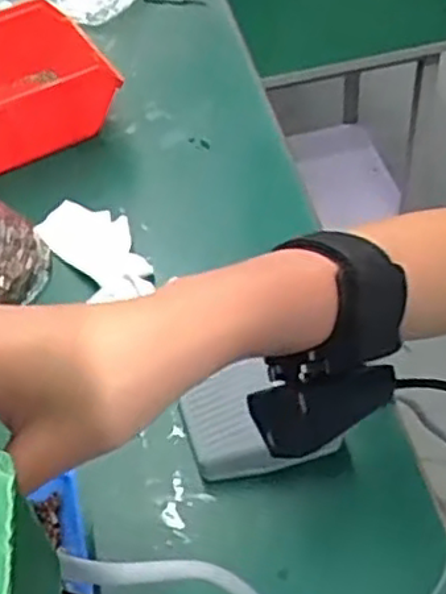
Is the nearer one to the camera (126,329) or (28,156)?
(126,329)

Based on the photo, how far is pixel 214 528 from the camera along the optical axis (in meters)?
0.422

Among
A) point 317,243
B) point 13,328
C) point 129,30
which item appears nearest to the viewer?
point 13,328

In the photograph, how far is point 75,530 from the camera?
15.69 inches

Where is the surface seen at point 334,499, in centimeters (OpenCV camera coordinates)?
(6.1, 11.0, 43.2)

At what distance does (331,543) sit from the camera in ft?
1.385

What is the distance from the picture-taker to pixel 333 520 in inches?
16.82

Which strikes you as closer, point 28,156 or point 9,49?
point 28,156

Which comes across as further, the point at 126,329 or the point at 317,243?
the point at 317,243

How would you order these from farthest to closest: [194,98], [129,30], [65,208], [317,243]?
[129,30] → [194,98] → [65,208] → [317,243]

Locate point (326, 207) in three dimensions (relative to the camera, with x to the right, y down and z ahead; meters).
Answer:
(0.196, -0.170, 1.502)

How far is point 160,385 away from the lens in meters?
0.269

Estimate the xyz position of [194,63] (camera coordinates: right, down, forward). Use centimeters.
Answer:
(-2.4, -20.0, 67.8)

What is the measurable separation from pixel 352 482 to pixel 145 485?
11.4 centimetres

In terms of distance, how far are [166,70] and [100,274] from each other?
0.234 meters

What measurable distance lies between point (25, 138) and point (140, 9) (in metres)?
0.248

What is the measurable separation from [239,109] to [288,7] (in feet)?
2.486

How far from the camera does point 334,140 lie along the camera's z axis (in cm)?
149.8

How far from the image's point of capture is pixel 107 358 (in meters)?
0.263

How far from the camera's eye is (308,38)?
1.319 metres

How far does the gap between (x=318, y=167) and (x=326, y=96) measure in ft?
0.639

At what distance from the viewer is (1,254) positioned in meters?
0.515

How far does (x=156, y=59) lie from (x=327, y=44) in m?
0.694
